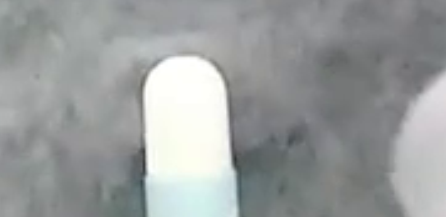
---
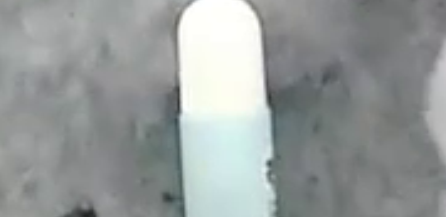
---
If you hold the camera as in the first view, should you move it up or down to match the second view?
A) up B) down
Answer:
B
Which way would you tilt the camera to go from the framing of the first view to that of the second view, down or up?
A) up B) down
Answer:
B
